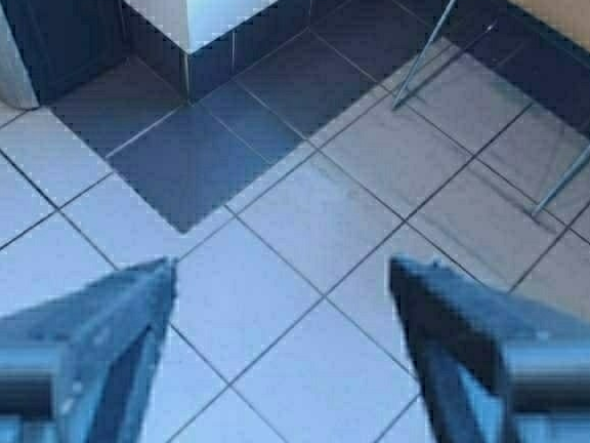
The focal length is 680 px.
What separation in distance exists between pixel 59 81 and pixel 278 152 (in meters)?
0.519

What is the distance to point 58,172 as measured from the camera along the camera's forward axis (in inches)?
59.04

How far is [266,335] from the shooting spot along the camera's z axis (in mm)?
1363

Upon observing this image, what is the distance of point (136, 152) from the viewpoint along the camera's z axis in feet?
5.080

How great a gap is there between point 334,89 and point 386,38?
23.5 centimetres

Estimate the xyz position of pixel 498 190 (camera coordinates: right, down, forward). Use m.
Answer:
(0.475, -0.073, 1.600)

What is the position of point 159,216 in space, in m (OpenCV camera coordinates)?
(-0.293, -0.010, 1.472)

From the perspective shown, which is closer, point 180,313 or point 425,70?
point 180,313

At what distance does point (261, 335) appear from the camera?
1362mm

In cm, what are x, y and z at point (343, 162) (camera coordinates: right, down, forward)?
(11.3, -13.7, 159.3)

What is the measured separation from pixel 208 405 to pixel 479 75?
3.572 ft

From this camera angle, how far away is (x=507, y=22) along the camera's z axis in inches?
74.06

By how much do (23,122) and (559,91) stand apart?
1.323m

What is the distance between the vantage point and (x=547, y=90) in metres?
1.775

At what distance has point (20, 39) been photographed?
4.611ft

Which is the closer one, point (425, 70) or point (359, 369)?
point (359, 369)

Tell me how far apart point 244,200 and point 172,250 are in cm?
19.8

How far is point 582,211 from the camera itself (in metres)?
1.591

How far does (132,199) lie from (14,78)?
0.357 meters

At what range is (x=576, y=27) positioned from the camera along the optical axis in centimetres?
126.8
